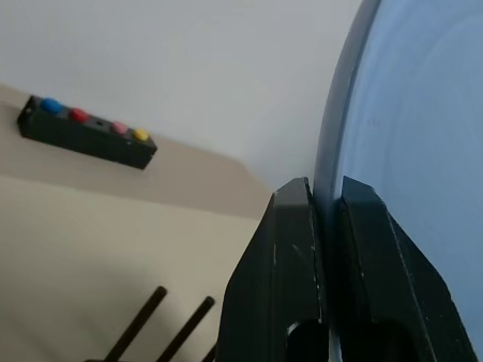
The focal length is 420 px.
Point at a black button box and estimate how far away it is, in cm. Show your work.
Location: (88, 133)
Edges: (20, 113), (157, 150)
Apparent size = √((157 − 20)² + (150 − 113)²) = 142 px
Physical size ≈ 17.0 cm
Depth = focal length × physical size / apparent size = 420 × 17.0 / 142 = 50.3 cm
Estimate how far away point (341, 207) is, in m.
0.080
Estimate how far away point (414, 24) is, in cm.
11.8
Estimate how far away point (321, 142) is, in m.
0.089
